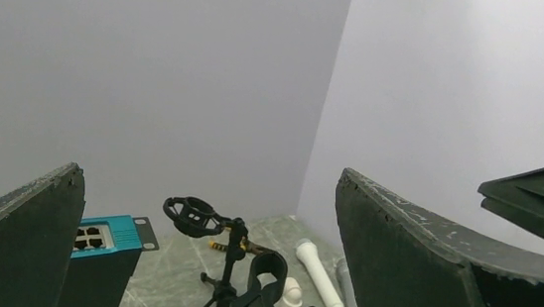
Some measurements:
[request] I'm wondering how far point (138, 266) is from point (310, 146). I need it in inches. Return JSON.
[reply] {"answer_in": 22.3}
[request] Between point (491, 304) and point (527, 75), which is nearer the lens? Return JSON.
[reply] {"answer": "point (491, 304)"}
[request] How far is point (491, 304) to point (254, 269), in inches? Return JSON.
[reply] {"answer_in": 18.4}
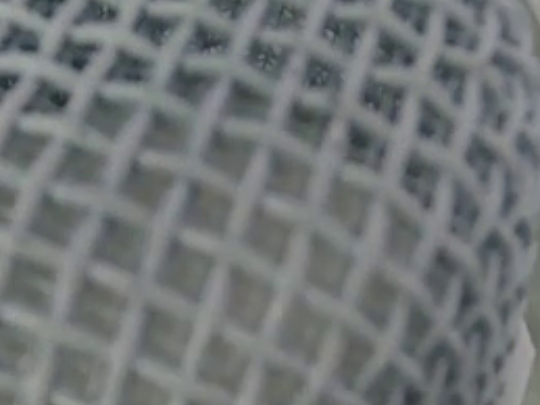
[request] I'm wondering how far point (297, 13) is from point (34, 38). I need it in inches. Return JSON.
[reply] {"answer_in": 0.7}
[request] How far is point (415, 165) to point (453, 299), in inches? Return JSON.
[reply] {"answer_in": 0.4}
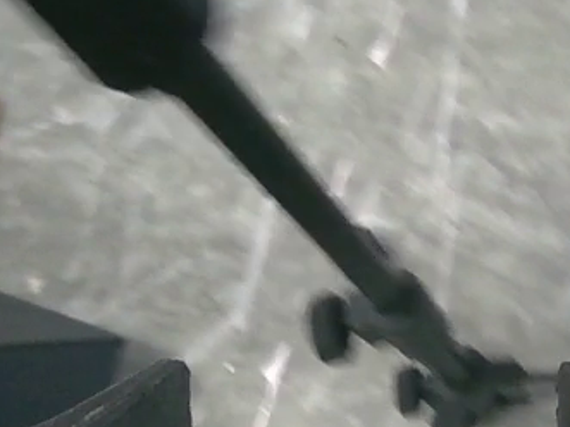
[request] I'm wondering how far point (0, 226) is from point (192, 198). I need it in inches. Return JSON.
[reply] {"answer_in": 5.5}
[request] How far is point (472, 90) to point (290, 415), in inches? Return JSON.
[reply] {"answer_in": 8.0}
